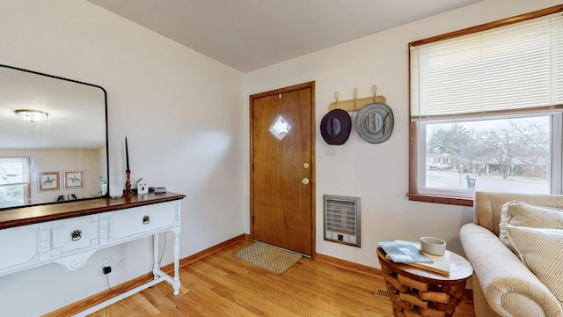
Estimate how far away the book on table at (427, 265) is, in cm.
122.1
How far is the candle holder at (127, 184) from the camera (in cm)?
190.0
